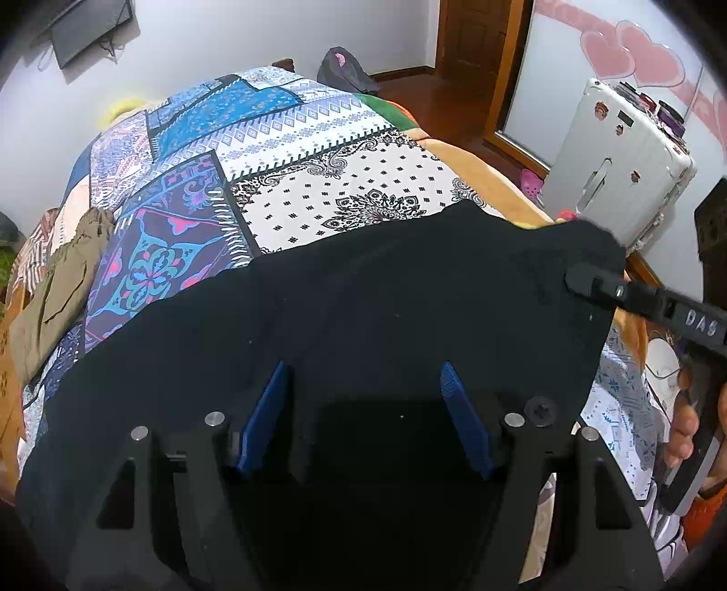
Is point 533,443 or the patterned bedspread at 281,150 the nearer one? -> point 533,443
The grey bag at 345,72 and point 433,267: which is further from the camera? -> the grey bag at 345,72
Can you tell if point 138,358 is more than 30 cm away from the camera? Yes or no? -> no
